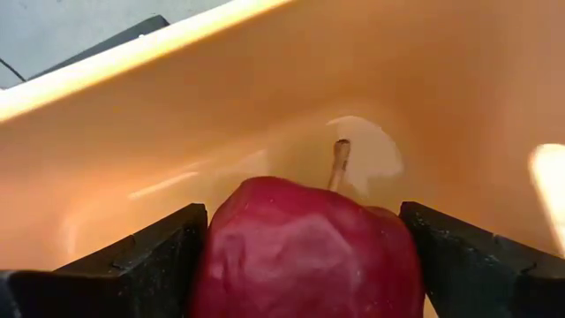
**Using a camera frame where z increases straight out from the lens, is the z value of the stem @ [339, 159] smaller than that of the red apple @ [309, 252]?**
no

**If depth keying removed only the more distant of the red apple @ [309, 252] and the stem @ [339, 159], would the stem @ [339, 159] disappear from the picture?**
yes

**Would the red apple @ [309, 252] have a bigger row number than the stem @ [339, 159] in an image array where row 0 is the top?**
yes

